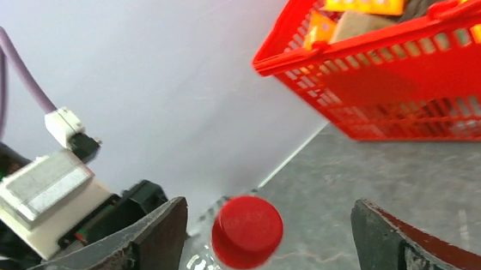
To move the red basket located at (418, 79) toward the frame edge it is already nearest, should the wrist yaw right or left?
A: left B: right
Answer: A
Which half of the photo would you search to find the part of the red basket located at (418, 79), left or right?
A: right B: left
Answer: A
